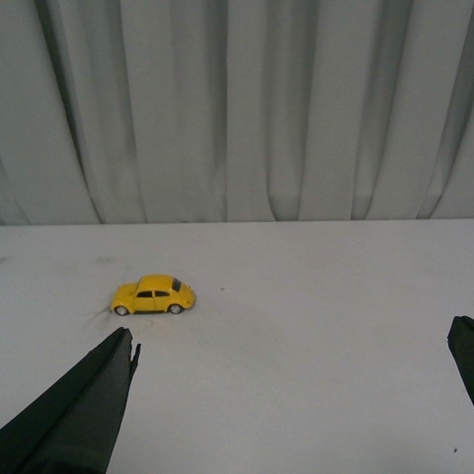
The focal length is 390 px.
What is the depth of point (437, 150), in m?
0.613
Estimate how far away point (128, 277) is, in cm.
57.5
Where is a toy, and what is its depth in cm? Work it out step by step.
Position in the image: (158, 293)
Edges: (114, 296), (193, 293)
Size in pixels = √((193 - 114)² + (296 - 293)²) = 79 px
Actual size ≈ 9.6 cm
Depth = focal length × actual size / size in pixels = 390 × 9.6 / 79 = 47.4 cm
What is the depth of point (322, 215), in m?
0.670
